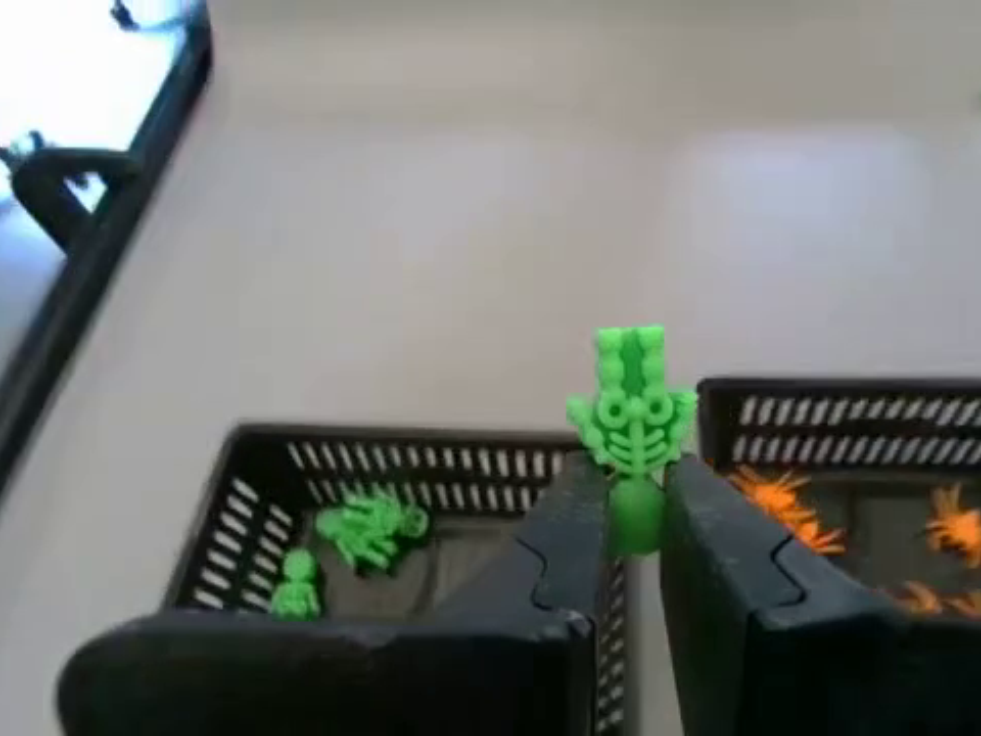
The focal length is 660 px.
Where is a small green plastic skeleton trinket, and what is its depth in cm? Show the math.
Position in the image: (634, 426)
Endpoints: (574, 424), (680, 453)
Size in pixels = sqrt((680 - 574)^2 + (453 - 424)^2) = 110 px
Physical size ≈ 1.7 cm
Depth = focal length * physical size / size in pixels = 660 * 1.7 / 110 = 10.2 cm
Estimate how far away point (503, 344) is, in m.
0.346
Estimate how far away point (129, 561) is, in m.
0.290
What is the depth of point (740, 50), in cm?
48.9
